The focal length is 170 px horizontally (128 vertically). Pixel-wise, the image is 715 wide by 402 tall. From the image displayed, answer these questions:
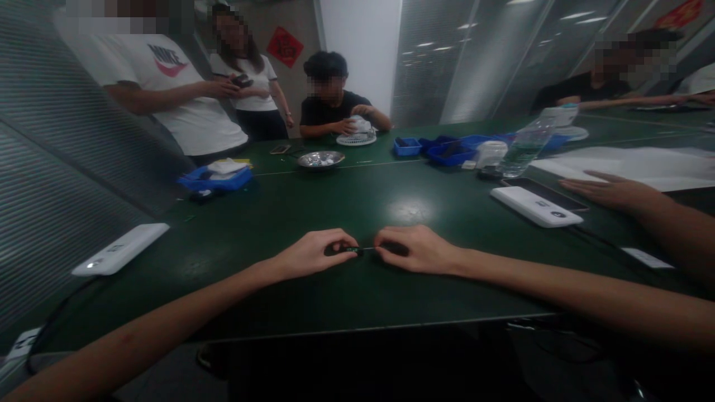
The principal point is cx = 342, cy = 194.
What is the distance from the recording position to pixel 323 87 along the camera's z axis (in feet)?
3.426

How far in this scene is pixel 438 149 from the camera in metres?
0.665

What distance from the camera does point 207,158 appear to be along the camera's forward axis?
3.281 ft

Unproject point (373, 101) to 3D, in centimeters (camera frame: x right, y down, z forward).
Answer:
(58.0, -234.8, 329.2)

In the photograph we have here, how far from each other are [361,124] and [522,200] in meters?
0.762

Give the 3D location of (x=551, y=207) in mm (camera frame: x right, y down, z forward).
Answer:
(444, 37, 369)

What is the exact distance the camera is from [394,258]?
0.275 m

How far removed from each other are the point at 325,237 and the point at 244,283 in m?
0.138

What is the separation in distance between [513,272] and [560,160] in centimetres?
70.9

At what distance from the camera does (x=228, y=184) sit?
0.619 m

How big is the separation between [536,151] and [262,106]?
6.187 feet

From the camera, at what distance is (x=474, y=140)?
0.731 m

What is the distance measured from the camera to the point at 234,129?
3.292ft

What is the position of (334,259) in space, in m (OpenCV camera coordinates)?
(-0.015, 0.144, 0.288)

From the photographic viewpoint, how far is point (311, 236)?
0.293 meters

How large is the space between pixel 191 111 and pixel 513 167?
4.312ft

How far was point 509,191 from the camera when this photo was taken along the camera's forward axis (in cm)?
43.3

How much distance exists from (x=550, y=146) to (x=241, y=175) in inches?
47.01
